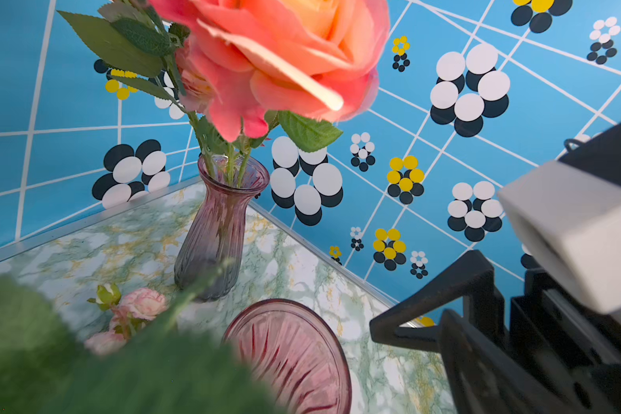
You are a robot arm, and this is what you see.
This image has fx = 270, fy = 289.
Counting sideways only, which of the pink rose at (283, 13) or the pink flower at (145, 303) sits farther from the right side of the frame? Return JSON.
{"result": "the pink flower"}

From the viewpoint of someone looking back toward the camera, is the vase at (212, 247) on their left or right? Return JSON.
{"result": "right"}

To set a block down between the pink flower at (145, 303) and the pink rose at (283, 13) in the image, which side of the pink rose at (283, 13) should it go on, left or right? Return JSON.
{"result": "left"}

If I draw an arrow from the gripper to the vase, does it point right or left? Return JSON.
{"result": "left"}

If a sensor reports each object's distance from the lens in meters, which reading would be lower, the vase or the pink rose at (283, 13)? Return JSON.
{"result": "the pink rose"}

